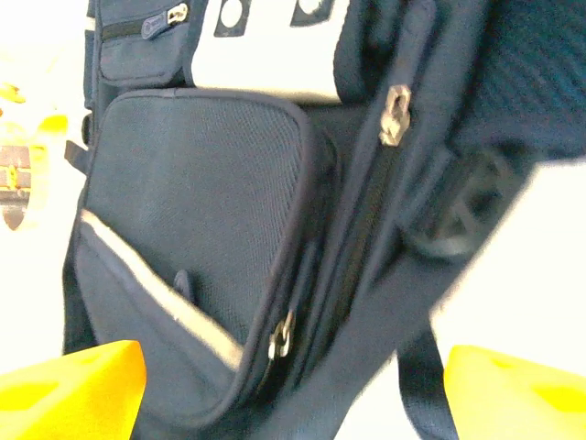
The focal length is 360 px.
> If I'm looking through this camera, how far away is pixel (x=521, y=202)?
Estimated at 16 centimeters.
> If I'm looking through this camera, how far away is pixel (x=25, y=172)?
Estimated at 49 centimeters.
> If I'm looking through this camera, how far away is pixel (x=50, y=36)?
Estimated at 43 centimeters.
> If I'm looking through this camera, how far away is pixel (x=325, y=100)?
Estimated at 16 centimeters.
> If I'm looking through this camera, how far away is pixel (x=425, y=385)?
Estimated at 18 centimeters.
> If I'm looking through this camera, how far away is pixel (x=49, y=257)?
Estimated at 49 centimeters.
